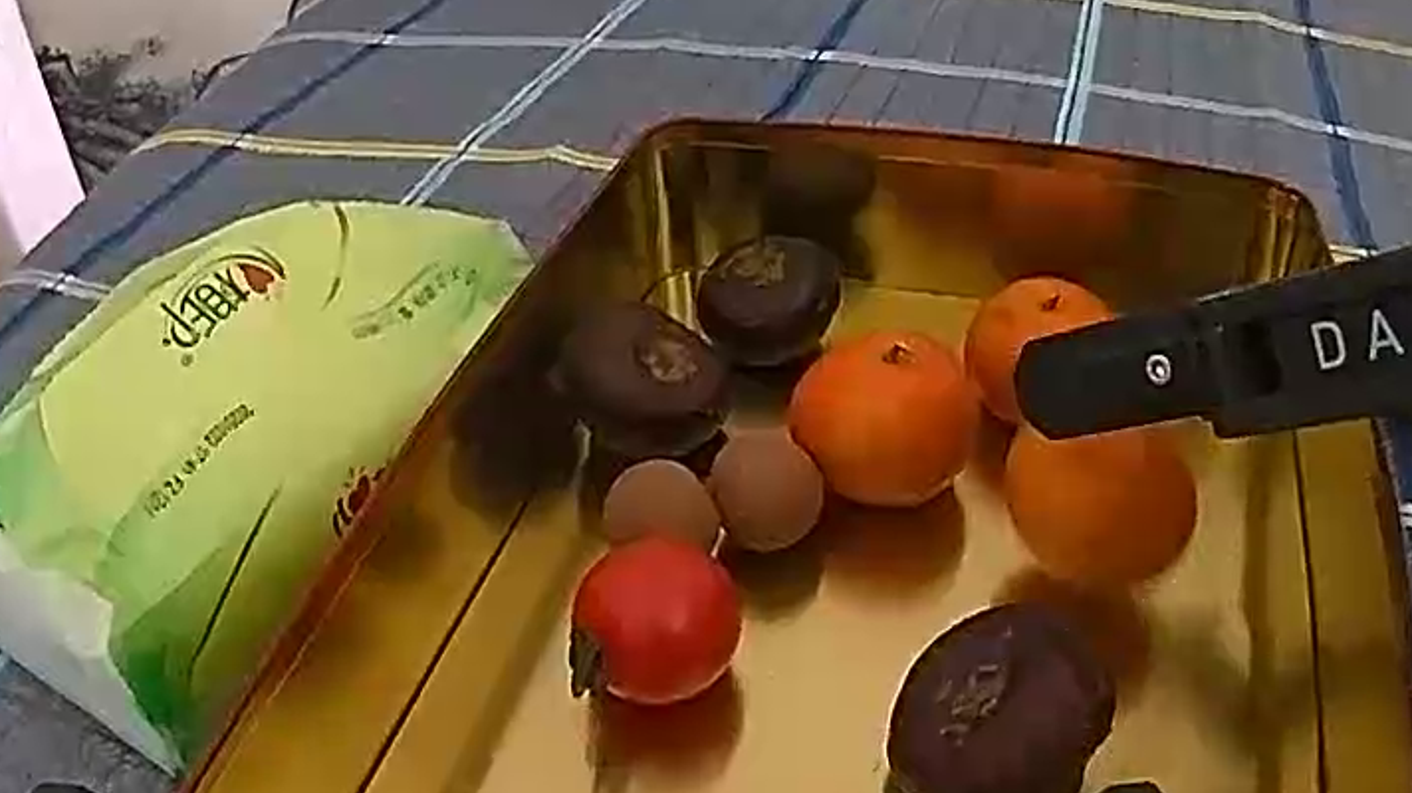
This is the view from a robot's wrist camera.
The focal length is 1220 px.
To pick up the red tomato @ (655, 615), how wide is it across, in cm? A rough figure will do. 3 cm
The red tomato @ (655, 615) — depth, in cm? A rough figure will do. 22 cm
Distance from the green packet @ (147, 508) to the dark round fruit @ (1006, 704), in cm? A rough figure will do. 16 cm
